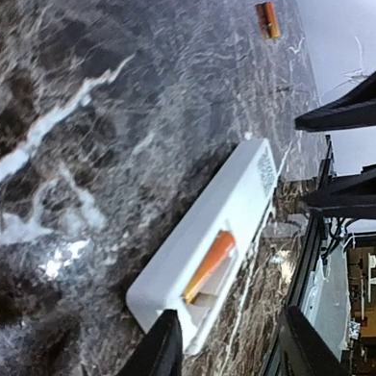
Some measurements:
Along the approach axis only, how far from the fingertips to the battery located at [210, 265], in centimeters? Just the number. 3.8
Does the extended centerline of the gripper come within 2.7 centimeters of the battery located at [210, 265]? Yes
